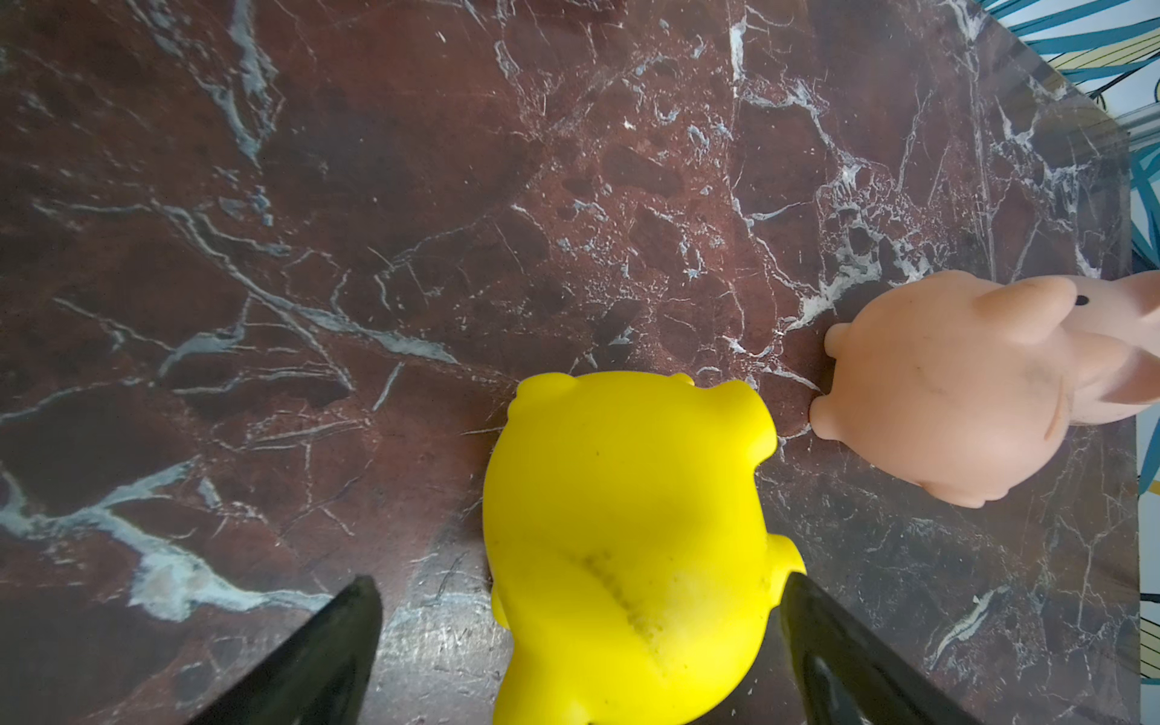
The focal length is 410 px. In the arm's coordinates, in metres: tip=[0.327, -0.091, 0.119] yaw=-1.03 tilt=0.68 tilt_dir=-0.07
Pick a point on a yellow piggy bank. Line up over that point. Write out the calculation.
Yellow piggy bank: at (626, 501)
Where the gripper would land: (538, 549)
Gap right in the image ≈ 0.021 m
Gap up in the image ≈ 0.014 m
Image right, in the arm's axes = (cos(yaw), sin(yaw)) = (cos(-1.03), sin(-1.03)) = (0.515, -0.857)
Image up, in the arm's axes = (-sin(yaw), cos(yaw)) = (0.857, 0.515)
Move = gap right × image right + gap up × image up = 0.021 × (0.515, -0.857) + 0.014 × (0.857, 0.515) = (0.023, -0.011) m
Target = tip + move = (0.327, -0.091) + (0.023, -0.011) = (0.350, -0.102) m
Distance to move = √(0.023² + (-0.011)²) = 0.025 m
Already lined up (within 0.02 m)? 0.025 ≥ 0.02, so no
